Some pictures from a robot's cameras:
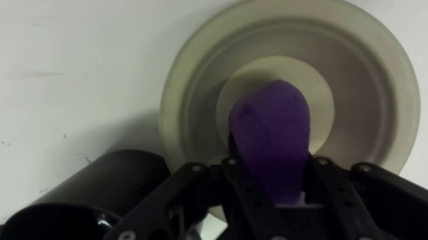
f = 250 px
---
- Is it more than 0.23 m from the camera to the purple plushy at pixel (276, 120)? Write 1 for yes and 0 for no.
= 0
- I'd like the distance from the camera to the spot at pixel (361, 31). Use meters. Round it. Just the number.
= 0.14
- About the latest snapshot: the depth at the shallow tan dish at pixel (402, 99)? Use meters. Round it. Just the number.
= 0.14
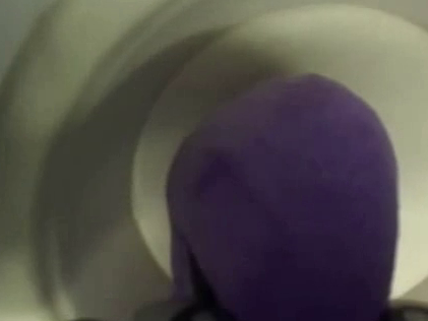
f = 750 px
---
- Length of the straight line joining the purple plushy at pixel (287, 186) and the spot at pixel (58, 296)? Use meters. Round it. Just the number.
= 0.07
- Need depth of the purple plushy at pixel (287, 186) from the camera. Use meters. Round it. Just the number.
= 0.14
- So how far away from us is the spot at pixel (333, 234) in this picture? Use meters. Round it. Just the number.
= 0.13
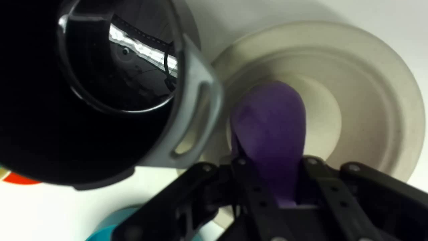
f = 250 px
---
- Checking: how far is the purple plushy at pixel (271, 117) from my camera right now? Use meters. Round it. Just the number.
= 0.14
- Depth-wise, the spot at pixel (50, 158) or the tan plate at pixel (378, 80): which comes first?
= spot at pixel (50, 158)
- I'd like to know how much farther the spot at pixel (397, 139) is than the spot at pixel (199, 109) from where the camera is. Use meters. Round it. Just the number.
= 0.05
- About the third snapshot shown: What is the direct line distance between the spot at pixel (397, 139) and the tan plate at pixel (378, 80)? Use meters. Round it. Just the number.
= 0.04
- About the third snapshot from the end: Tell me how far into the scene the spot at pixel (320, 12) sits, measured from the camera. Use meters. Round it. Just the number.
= 0.14
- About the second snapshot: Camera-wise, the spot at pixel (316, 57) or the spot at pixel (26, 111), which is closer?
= spot at pixel (26, 111)
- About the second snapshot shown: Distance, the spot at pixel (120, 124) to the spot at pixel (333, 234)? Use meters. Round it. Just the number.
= 0.06
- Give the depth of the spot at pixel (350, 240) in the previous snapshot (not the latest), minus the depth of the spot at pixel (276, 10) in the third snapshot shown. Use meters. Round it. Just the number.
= -0.03
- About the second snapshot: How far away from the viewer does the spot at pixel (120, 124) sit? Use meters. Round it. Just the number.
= 0.17
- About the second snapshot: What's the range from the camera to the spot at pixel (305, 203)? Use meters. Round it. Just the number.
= 0.13
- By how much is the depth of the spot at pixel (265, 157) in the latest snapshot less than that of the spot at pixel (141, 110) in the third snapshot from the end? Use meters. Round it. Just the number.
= 0.06
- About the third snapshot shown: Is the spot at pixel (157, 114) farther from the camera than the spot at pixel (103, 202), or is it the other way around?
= spot at pixel (103, 202)
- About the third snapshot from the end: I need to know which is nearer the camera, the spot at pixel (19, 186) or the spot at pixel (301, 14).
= spot at pixel (301, 14)
